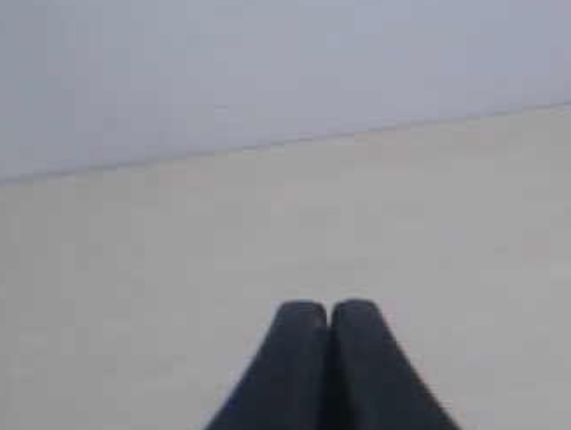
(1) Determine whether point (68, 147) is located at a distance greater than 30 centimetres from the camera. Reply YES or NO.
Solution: YES.
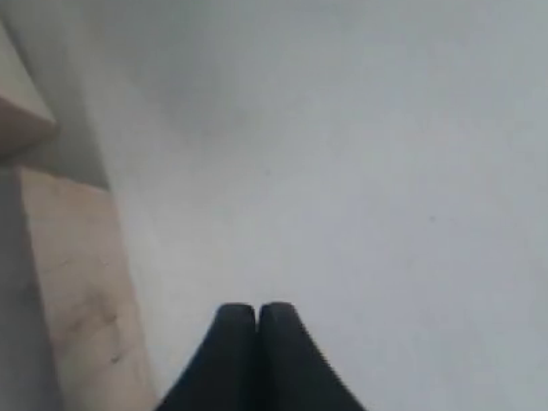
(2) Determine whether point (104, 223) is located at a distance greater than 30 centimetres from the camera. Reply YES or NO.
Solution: NO.
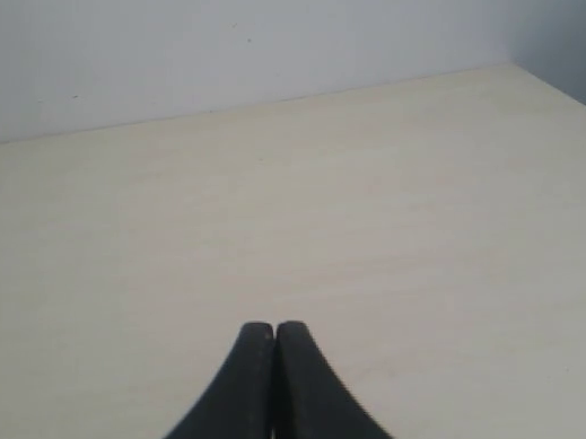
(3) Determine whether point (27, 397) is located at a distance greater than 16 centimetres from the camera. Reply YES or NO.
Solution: YES.
